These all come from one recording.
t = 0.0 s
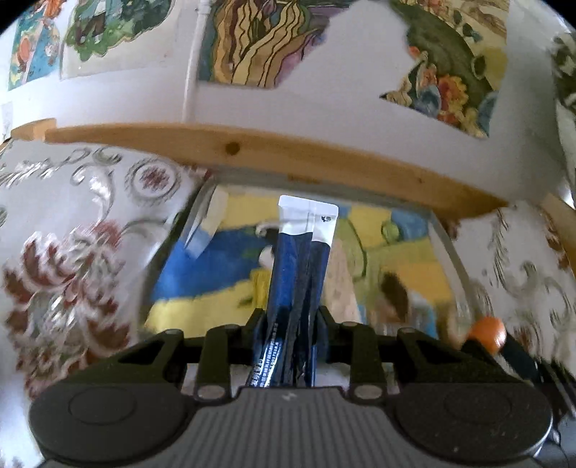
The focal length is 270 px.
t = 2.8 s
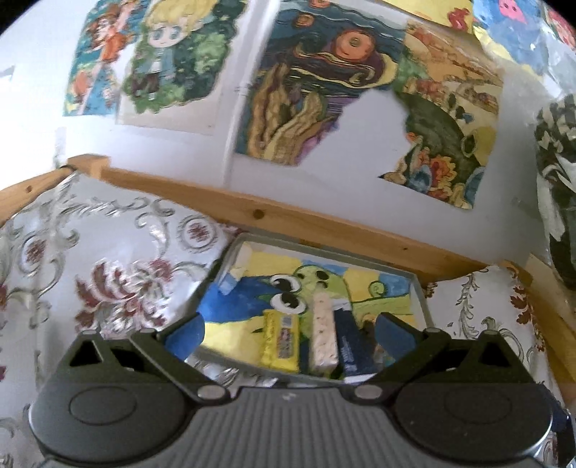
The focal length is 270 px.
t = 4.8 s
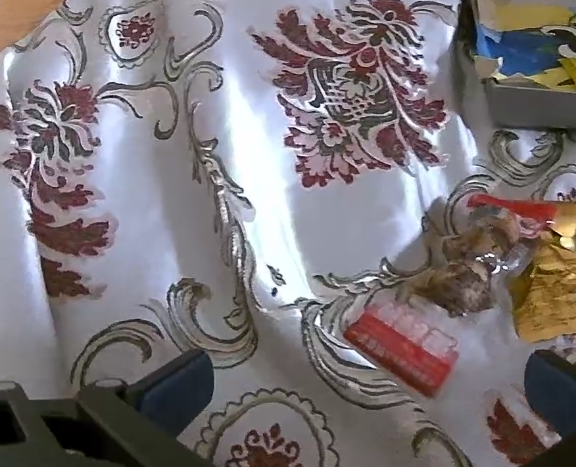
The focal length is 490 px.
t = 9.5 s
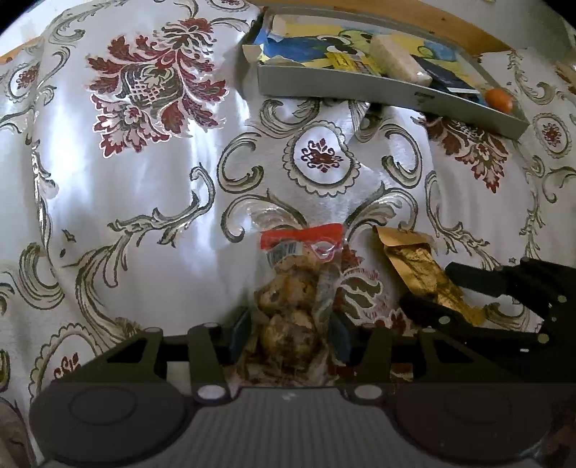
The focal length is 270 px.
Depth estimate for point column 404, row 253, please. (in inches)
7.0 inches
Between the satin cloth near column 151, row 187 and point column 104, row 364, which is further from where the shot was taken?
the satin cloth near column 151, row 187
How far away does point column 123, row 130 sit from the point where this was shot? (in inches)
6.7 inches
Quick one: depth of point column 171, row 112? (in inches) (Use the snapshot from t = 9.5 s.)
7.4 inches
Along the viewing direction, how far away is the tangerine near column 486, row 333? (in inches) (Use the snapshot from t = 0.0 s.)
6.0 inches
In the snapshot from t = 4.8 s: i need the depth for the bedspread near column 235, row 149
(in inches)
10.5 inches
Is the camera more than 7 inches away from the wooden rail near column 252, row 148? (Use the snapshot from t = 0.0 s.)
yep
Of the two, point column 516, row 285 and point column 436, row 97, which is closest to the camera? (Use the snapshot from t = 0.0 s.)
point column 516, row 285
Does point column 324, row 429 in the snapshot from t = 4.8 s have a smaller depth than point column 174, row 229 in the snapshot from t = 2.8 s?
yep
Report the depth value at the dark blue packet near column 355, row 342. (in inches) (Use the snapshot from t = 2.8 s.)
13.1 inches
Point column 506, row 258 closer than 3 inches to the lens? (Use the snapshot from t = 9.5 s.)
nope
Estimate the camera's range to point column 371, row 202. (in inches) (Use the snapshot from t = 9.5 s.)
7.6 inches
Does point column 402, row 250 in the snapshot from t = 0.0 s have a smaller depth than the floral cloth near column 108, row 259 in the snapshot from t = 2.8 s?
nope
